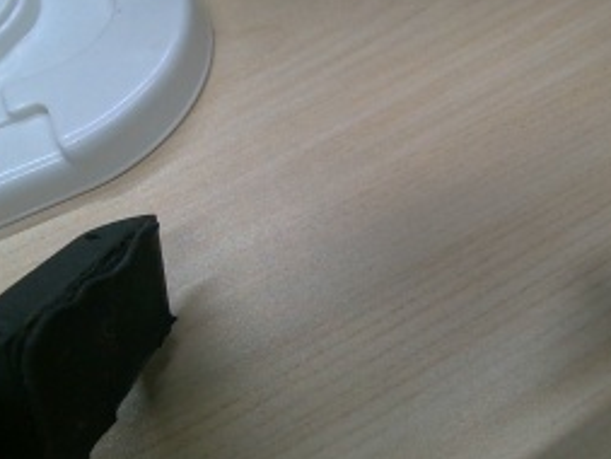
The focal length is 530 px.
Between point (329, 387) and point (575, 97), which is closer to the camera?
point (329, 387)

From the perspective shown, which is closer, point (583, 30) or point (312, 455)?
point (312, 455)

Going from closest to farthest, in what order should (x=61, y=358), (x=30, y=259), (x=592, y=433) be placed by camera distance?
(x=61, y=358) → (x=592, y=433) → (x=30, y=259)

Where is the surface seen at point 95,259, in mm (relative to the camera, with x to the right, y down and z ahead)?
(-28, 4, 74)

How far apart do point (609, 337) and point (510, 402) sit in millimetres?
23

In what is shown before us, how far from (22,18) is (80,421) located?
10.1cm

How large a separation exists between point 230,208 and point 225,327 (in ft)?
0.082

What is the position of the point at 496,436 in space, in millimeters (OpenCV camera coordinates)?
(33, 36, 89)

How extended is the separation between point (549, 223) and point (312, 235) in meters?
0.049

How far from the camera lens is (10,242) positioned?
114 millimetres

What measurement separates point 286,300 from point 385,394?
0.084 ft

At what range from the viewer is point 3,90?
11.6 cm

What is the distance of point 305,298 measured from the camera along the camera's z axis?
10.3 cm

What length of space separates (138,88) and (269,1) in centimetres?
4.6

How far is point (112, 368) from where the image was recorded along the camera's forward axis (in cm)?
7.5

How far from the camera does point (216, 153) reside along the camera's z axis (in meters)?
0.119

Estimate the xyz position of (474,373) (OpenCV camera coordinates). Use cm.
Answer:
(3.1, 2.6, 9.4)

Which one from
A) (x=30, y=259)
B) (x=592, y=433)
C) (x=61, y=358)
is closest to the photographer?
(x=61, y=358)

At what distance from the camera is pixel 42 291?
0.067m

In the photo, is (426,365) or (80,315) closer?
(80,315)

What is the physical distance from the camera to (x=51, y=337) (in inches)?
2.48

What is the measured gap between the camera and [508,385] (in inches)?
3.63

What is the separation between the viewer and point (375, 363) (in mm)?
97
